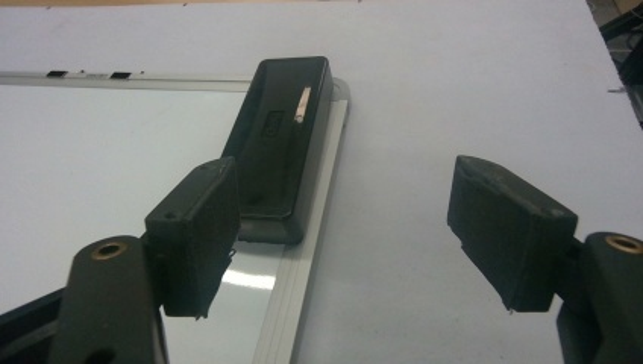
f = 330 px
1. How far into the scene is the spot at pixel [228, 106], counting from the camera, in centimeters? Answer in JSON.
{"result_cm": 25.1}
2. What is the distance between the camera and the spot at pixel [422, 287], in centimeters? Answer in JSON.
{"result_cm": 16.5}
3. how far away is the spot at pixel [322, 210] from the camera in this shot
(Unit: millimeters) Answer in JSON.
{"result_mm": 188}
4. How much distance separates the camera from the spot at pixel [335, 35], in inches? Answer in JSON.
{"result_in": 12.0}
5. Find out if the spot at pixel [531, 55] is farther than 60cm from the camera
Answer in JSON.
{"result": false}
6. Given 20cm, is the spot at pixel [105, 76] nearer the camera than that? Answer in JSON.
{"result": false}
